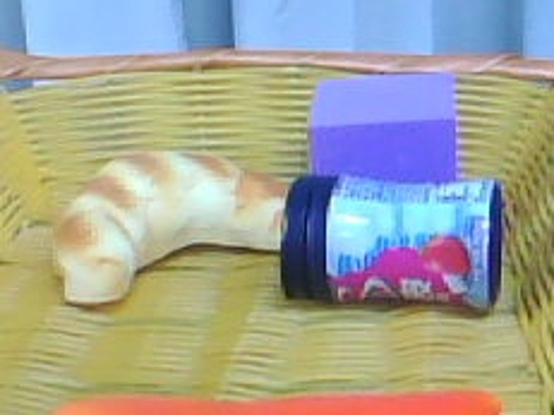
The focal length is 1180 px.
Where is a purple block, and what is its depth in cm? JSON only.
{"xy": [380, 125], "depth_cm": 45.9}
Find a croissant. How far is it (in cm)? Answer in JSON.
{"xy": [149, 207], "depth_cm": 46.5}
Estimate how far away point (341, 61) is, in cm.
54.7
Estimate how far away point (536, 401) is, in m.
0.373
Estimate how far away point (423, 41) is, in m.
0.718
